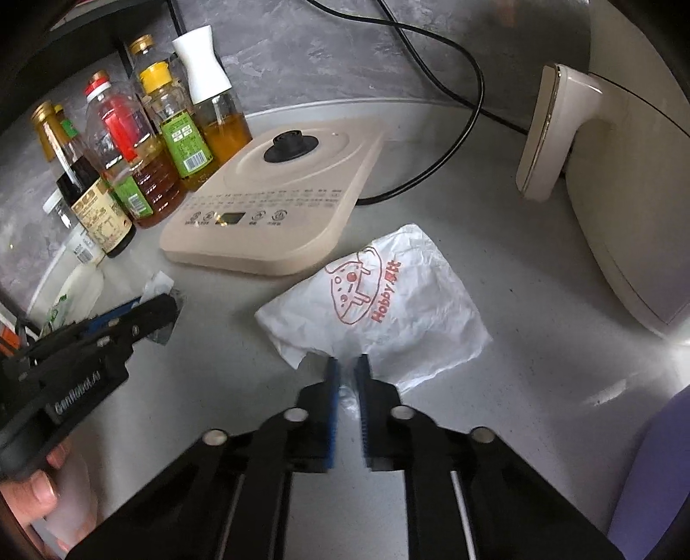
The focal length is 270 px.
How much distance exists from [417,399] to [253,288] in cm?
12.3

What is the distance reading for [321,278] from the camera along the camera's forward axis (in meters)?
0.136

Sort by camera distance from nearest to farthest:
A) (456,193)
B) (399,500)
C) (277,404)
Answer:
(399,500)
(277,404)
(456,193)

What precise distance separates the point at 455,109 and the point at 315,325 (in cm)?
26.4

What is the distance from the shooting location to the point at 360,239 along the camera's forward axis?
177 mm

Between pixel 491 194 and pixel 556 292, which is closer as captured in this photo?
pixel 556 292

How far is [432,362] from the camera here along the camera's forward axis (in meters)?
0.119

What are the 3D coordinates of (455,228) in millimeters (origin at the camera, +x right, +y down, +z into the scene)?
(78, -47, 171)

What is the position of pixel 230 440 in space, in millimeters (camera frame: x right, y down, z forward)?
(-34, 43, 65)

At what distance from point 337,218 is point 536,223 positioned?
0.155 meters

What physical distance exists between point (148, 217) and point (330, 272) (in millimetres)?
273

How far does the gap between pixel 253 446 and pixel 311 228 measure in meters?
0.122

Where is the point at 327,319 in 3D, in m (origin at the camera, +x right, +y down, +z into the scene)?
(-0.009, 0.012, 0.131)

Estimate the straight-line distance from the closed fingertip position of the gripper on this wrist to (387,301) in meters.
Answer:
0.039

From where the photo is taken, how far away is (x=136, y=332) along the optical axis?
0.102 meters

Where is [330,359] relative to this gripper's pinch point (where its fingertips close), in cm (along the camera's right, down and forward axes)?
(-0.8, -0.7, -1.0)

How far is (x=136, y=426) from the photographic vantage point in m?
0.122

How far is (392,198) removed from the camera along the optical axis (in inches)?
7.76

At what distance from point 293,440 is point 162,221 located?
1.032ft

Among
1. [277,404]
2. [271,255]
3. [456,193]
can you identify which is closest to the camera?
[277,404]

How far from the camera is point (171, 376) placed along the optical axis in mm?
141

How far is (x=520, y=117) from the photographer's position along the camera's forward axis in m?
0.193

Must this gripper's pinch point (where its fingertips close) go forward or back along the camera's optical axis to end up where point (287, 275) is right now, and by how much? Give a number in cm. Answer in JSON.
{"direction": "forward", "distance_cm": 4.0}

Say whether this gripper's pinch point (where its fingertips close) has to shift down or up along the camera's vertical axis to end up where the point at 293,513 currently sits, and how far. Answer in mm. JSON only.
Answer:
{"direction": "down", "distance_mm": 66}

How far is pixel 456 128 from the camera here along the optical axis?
229 mm

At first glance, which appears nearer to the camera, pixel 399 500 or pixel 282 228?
pixel 399 500

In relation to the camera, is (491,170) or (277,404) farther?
(491,170)
